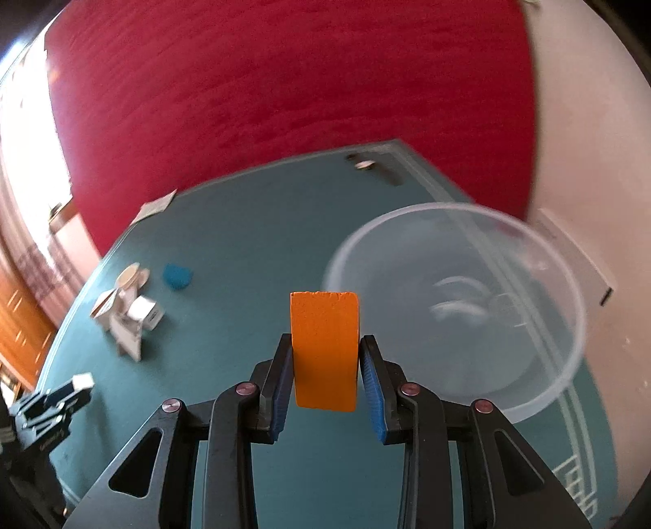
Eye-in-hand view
the point at x=265, y=131 observed depth = 55.1 cm.
true distance the point at x=207, y=77 to the point at x=219, y=354 = 65.3 cm.
camera-to-point at x=413, y=394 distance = 7.2 cm.
